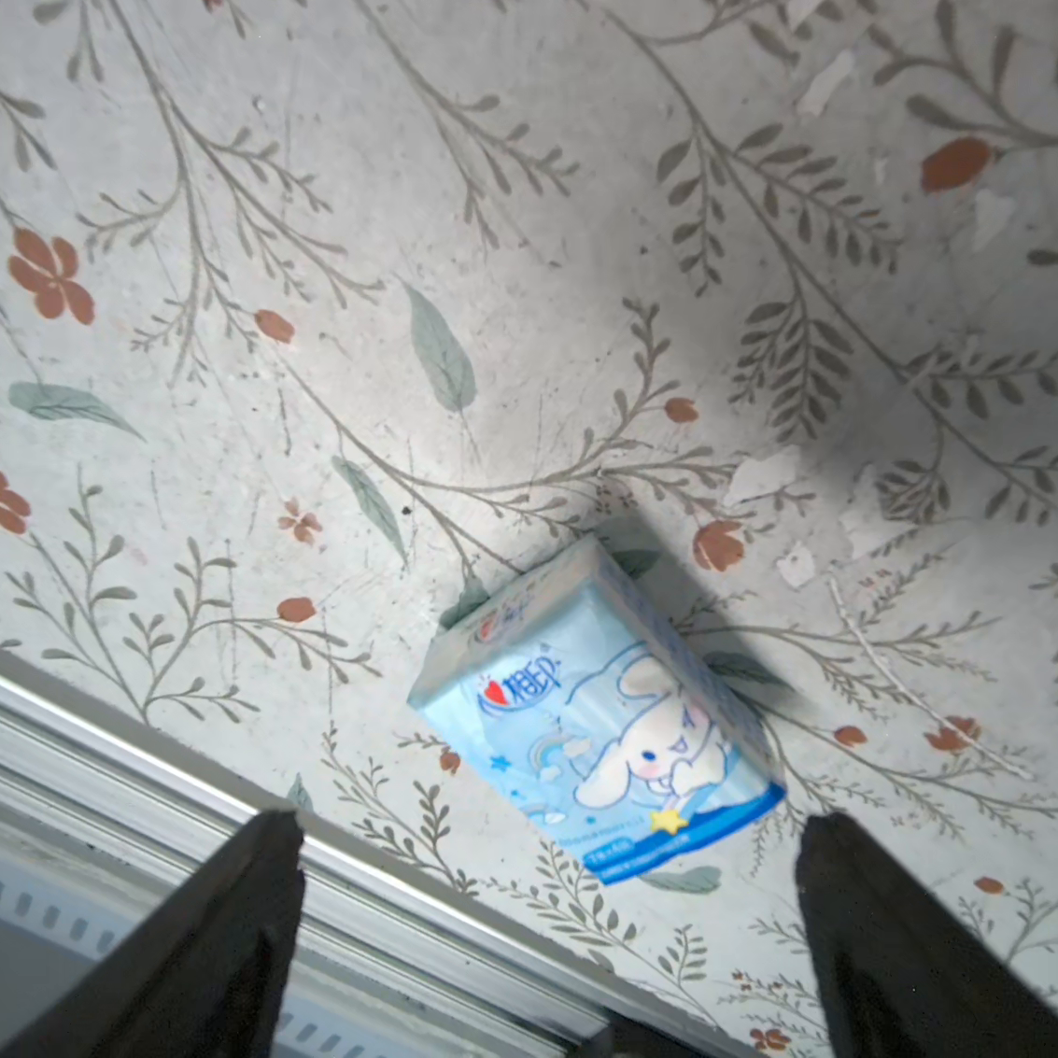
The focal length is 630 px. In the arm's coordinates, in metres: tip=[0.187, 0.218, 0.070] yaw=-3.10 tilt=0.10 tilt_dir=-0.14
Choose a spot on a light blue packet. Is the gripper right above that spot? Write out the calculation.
Light blue packet: pixel (595, 712)
Spot straight below the gripper: (578, 671)
Error right in the image ~ 0.004 m
Error up in the image ~ -0.010 m
Image right, in the arm's axes = (cos(yaw), sin(yaw)) = (cos(-3.10), sin(-3.10)) = (-0.999, -0.042)
Image up, in the arm's axes = (-sin(yaw), cos(yaw)) = (0.042, -0.999)
Move = error right * image right + error up * image up = 0.004 * (-0.999, -0.042) + (-0.010) * (0.042, -0.999) = (-0.004, 0.010) m
Target = tip + move = (0.187, 0.218) + (-0.004, 0.010) = (0.183, 0.228) m
Distance to move = sqrt((-0.004)**2 + 0.010**2) = 0.011 m
Lined up (within 0.02 m)? 0.011 < 0.02, so yes
